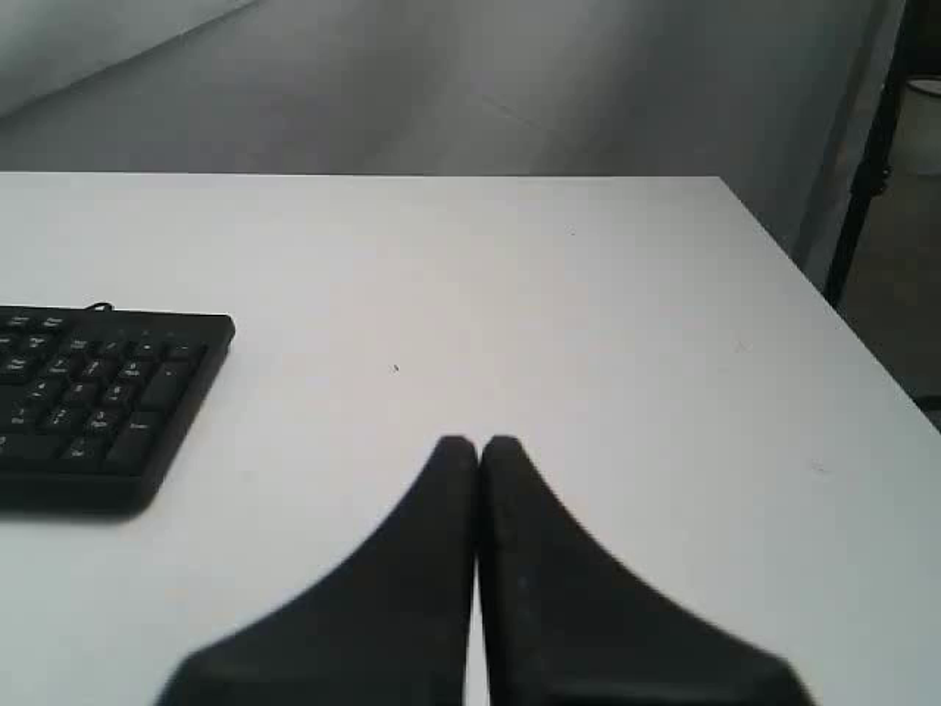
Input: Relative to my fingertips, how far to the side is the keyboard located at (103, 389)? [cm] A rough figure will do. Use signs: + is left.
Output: 17
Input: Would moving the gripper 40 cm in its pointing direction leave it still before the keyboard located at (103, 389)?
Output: No
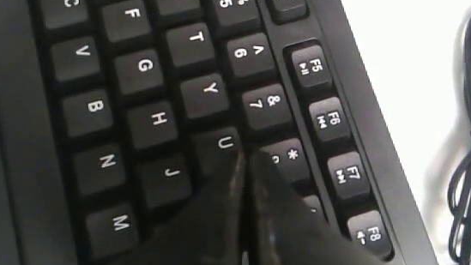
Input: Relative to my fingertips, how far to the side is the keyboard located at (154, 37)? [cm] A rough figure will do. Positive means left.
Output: 3
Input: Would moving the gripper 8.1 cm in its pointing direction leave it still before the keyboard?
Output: No
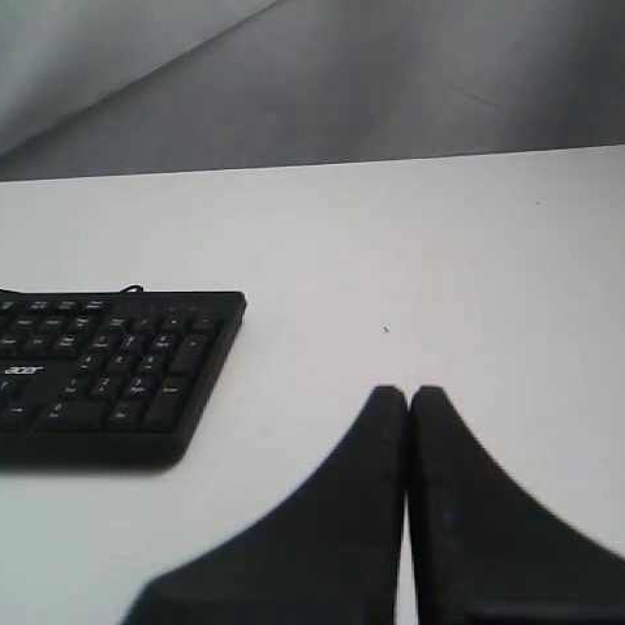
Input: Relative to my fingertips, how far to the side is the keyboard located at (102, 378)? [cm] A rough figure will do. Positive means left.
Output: 16
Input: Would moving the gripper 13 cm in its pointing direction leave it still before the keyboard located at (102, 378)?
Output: Yes
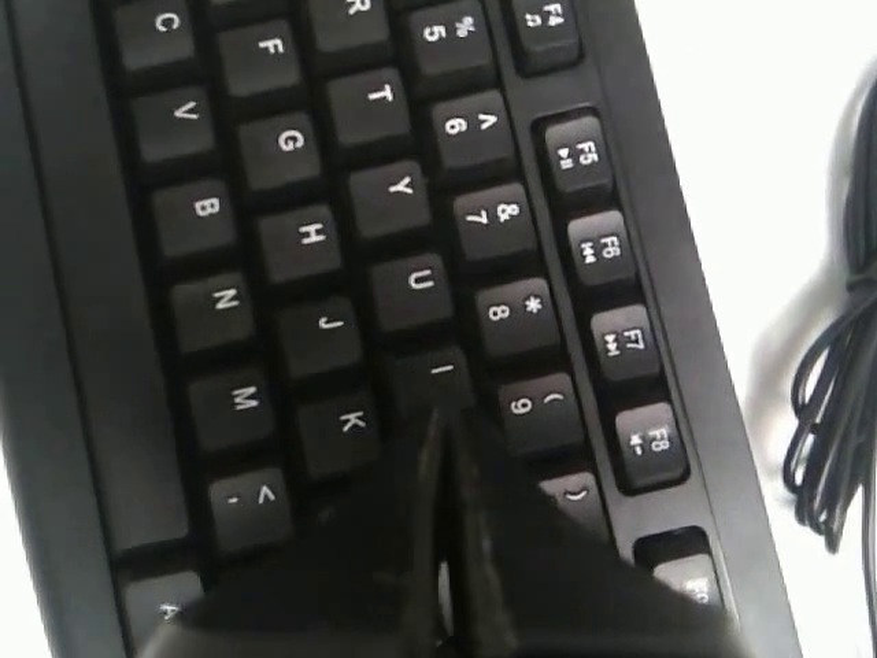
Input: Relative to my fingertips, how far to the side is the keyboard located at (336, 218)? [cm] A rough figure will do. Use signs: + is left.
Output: 2
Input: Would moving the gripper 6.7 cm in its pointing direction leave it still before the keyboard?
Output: No
